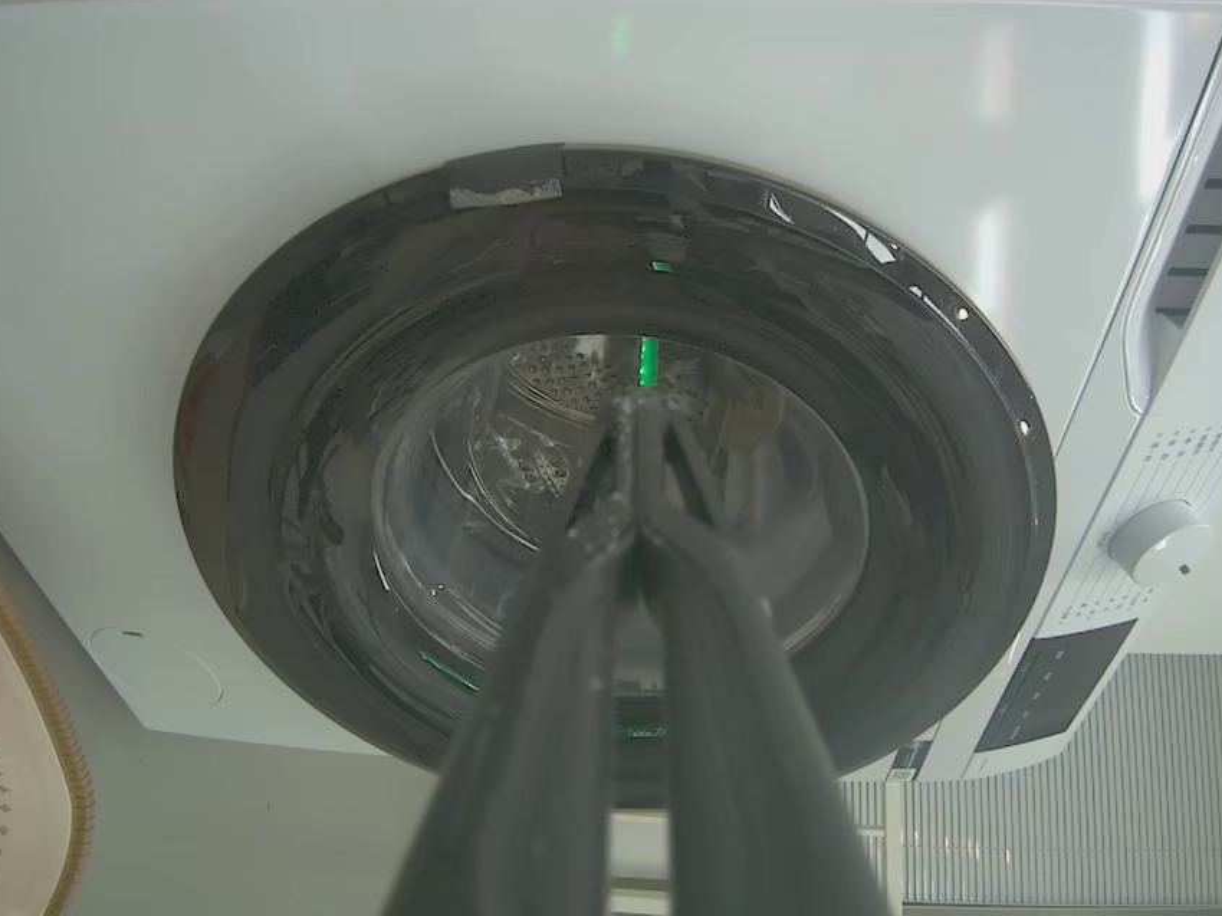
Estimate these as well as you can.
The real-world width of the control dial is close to 2 inches.
